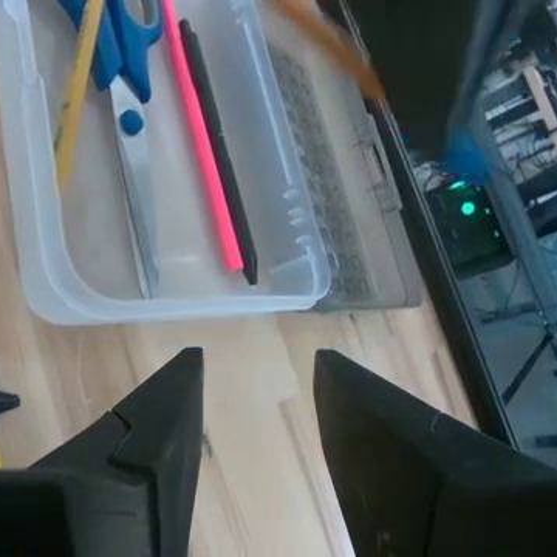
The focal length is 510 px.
- how far do my fingers have to go to hit the pink pen at column 205, row 140, each way
Tell me briefly.
- Estimate: 1.6 centimetres left, 3.5 centimetres up and 15.5 centimetres forward.
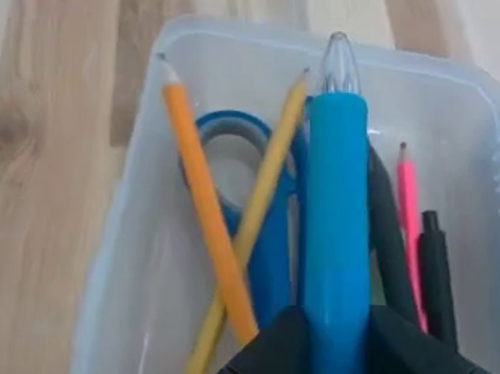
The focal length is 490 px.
- how far do my fingers have to go to hit the blue pen at column 334, row 255, each way
Tell me briefly.
- Estimate: 0.1 centimetres left, 1.8 centimetres up and 0.3 centimetres back.
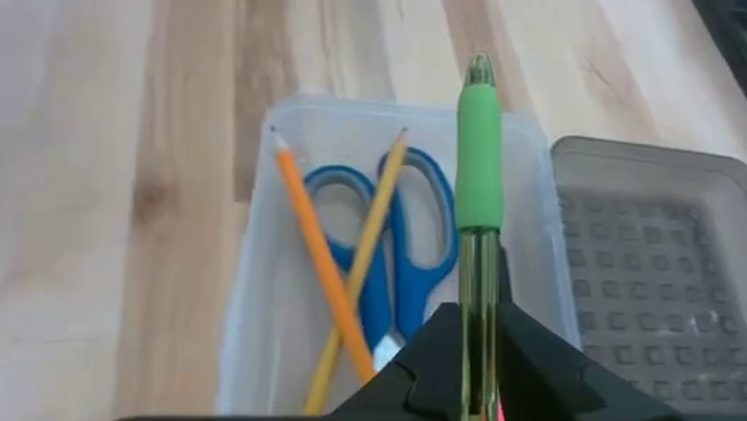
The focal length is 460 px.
- how far do my fingers have to go to hit the green pen at column 479, row 127, each way
Tell me briefly.
- Estimate: 0.0 centimetres right, 4.4 centimetres up and 1.1 centimetres forward.
